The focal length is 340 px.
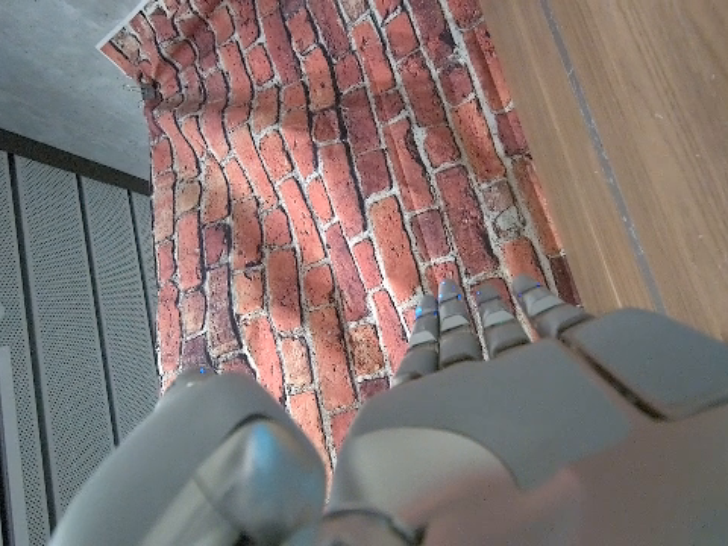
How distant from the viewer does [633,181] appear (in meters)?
0.272

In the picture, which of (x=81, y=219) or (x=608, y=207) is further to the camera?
(x=81, y=219)

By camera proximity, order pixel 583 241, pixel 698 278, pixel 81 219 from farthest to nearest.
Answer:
pixel 81 219
pixel 583 241
pixel 698 278

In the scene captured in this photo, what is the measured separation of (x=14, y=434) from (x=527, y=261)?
146.2 cm

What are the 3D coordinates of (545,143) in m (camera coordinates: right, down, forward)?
(0.275, -0.180, 0.484)

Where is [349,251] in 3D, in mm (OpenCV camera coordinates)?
(-24, -39, 675)

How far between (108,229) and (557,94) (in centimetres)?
172.9

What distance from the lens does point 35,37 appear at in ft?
3.508

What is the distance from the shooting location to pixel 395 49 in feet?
2.450

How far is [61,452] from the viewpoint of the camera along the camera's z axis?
1.162m

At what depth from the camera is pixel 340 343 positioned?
65.5 centimetres

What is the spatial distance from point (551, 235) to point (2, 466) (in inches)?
59.58

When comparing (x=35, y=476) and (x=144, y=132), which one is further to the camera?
(x=144, y=132)

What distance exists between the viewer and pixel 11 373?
1133mm

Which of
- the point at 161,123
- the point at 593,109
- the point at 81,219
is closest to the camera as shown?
the point at 593,109

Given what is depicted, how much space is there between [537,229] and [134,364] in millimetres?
1536

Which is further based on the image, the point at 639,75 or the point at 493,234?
the point at 493,234

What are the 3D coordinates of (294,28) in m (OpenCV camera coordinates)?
(-0.160, -0.543, 0.853)

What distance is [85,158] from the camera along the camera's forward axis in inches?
60.67

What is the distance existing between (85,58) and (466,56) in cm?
117.0

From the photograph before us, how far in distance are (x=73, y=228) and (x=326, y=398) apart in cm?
134.5

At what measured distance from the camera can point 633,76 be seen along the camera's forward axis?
0.764 feet

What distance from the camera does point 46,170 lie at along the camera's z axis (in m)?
1.414
